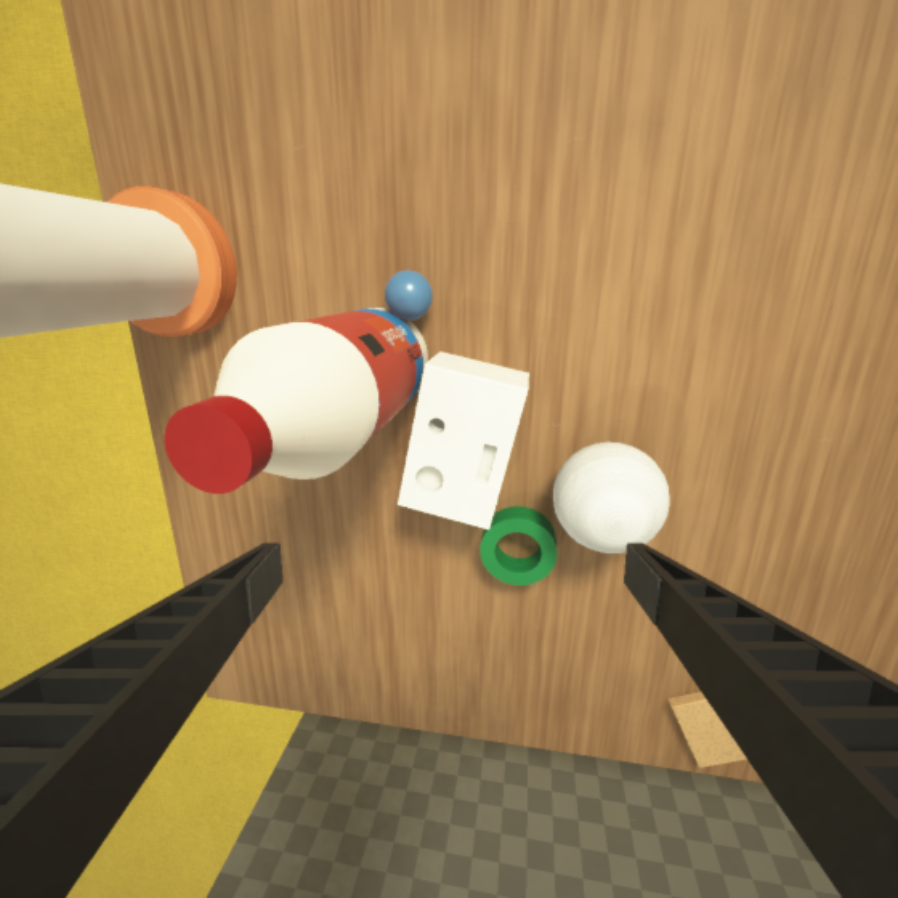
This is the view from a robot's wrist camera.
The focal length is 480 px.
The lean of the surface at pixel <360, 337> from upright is 0 degrees.
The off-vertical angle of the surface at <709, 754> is 90 degrees.
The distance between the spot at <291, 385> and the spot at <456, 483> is 14 centimetres.
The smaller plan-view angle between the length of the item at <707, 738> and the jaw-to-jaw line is 63 degrees.
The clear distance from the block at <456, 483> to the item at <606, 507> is 3 centimetres.
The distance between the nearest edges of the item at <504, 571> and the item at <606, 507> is 2 centimetres.
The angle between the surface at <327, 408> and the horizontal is 61 degrees.
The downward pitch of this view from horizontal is 68 degrees.
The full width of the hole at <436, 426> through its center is 1 centimetre.
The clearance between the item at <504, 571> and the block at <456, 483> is 1 centimetre.
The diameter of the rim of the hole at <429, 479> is 2 centimetres.
